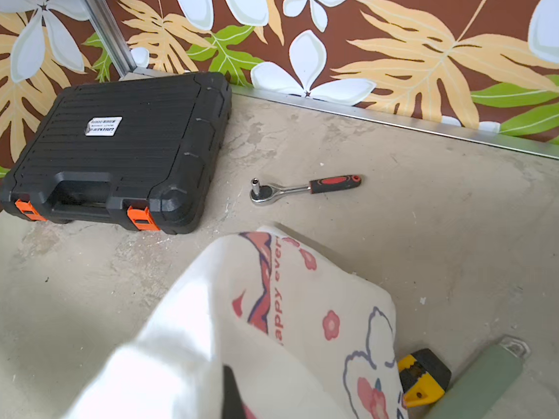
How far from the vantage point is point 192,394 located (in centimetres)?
8.0

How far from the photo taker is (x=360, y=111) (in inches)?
22.86

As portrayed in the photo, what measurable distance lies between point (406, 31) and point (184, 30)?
0.397m

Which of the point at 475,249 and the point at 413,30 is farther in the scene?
the point at 413,30

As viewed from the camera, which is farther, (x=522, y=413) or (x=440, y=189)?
(x=440, y=189)

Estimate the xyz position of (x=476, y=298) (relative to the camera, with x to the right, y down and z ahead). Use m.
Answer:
(0.198, 0.086, 0.405)

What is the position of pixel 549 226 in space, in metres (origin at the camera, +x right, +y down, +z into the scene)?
(0.286, 0.016, 0.440)

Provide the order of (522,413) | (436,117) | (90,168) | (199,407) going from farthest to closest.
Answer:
(436,117)
(90,168)
(522,413)
(199,407)

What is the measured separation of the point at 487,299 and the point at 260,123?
377 millimetres

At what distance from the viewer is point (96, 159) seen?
477 mm

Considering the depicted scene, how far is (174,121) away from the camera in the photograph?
49.9 centimetres

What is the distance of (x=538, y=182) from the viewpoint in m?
0.469

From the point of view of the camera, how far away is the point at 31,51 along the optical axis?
0.563 metres

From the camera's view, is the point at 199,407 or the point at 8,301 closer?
the point at 199,407

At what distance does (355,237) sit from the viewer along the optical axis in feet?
1.487

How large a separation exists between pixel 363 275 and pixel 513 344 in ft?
0.461

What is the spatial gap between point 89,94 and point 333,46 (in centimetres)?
44.4

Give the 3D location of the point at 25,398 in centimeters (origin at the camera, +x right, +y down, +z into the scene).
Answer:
(-33.1, 23.2, 38.0)

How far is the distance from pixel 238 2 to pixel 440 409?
560 millimetres

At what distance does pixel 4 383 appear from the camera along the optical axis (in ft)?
1.284

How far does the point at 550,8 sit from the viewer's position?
0.406 metres

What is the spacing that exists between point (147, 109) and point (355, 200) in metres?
0.352

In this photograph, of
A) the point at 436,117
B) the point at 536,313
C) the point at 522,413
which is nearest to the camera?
the point at 522,413
